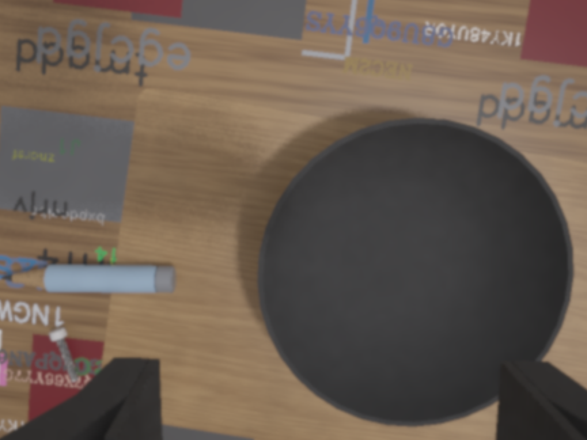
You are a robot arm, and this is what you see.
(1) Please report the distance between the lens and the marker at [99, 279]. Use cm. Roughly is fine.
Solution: Approx. 32 cm.
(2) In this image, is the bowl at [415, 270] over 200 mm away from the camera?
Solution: Yes.
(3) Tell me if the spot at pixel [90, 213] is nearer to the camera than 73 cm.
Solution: Yes.
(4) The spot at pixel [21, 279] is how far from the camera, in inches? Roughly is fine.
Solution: Approx. 13 in.
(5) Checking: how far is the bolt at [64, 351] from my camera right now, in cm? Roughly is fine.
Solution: Approx. 34 cm.
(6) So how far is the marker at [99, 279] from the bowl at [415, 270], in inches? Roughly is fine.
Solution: Approx. 8 in.
